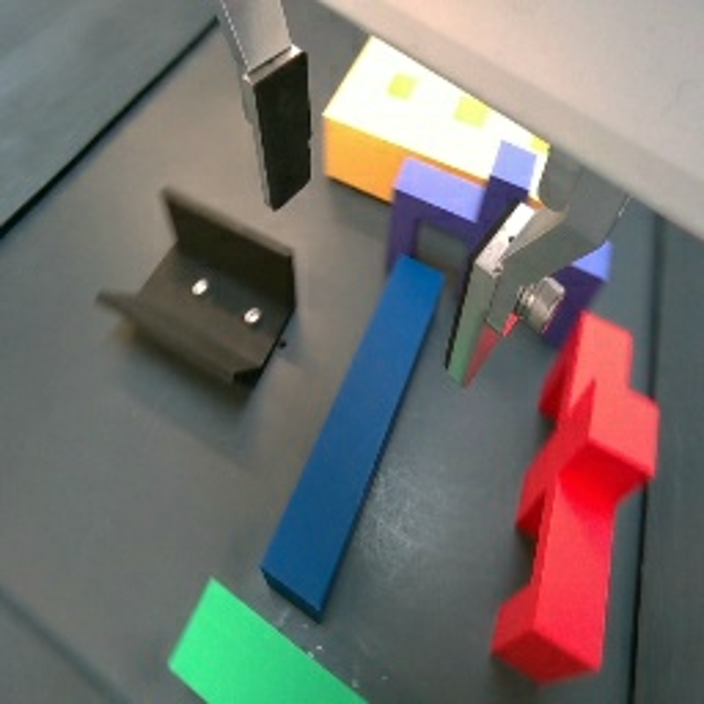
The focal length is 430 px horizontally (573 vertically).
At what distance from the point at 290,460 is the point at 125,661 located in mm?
130

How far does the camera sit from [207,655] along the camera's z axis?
216mm

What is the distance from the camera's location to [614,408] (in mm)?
209

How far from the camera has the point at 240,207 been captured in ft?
1.325

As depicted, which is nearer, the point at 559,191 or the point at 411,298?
the point at 559,191

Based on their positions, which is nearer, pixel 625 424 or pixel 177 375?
pixel 625 424

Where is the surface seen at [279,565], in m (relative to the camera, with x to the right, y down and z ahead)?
(-0.036, 0.088, 0.235)

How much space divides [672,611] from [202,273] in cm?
36.6

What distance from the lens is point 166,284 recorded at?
355 millimetres

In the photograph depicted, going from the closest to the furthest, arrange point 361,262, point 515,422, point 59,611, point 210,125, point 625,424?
point 625,424 → point 59,611 → point 515,422 → point 361,262 → point 210,125

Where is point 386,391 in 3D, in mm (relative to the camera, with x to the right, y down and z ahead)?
(28, 20, 282)

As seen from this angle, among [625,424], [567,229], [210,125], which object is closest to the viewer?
[567,229]

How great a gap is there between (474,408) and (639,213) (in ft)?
0.820

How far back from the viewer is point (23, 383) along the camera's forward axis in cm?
32.0

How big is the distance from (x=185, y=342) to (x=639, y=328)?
0.360m

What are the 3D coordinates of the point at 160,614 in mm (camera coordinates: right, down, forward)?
(-111, 119, 257)

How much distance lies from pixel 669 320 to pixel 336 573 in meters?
0.301

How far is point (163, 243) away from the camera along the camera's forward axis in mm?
383

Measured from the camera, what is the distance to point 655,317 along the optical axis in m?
0.357

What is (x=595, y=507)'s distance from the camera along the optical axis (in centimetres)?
22.0

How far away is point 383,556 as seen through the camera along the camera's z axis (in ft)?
0.898

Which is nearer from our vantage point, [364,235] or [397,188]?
[397,188]

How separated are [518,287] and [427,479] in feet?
0.675
